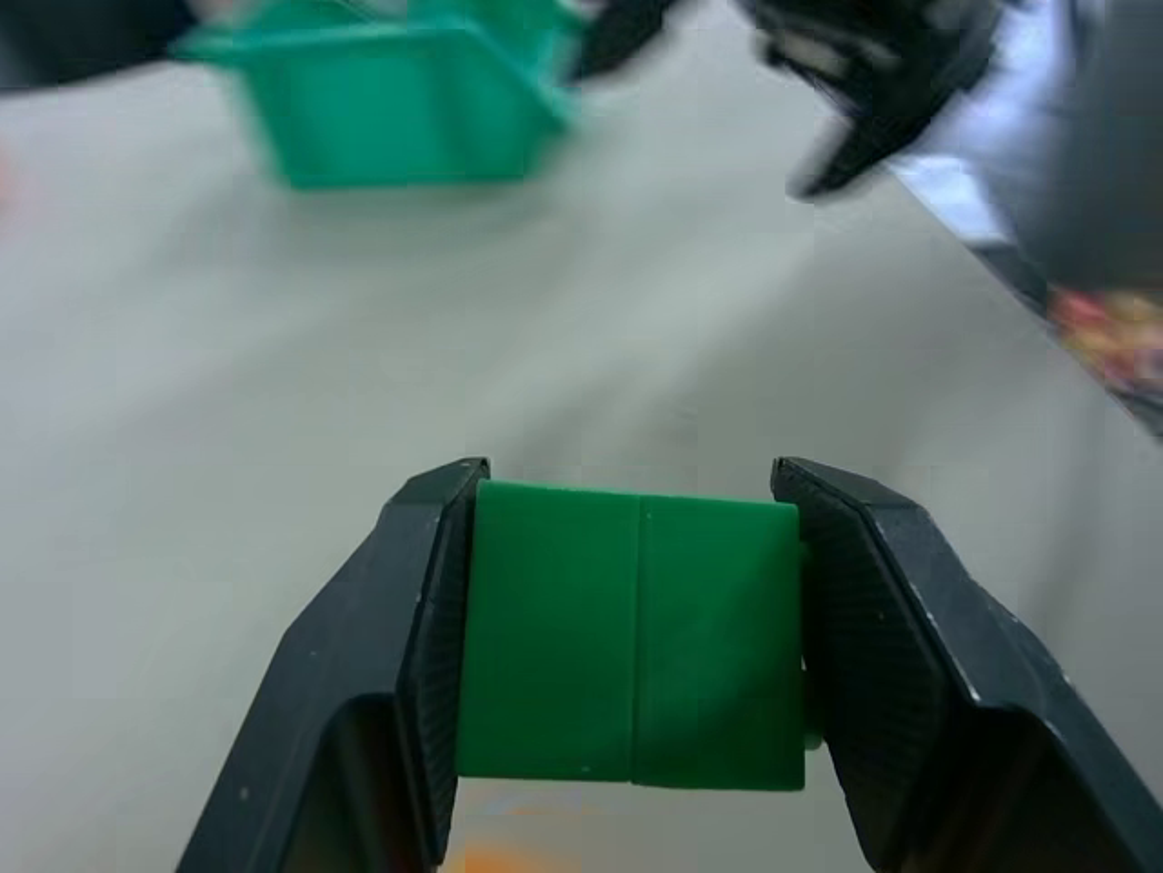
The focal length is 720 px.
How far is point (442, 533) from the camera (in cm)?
7.6
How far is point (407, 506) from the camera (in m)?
0.081
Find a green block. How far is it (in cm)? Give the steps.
Position in the image: (631, 635)
Edges: (467, 628), (798, 645)
Size in pixels = sqrt((798 - 467)^2 + (645 - 628)^2) = 331 px
True size: about 3.7 cm
Depth = focal length * true size / size in pixels = 720 * 3.7 / 331 = 8.0 cm
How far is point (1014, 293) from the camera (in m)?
0.268
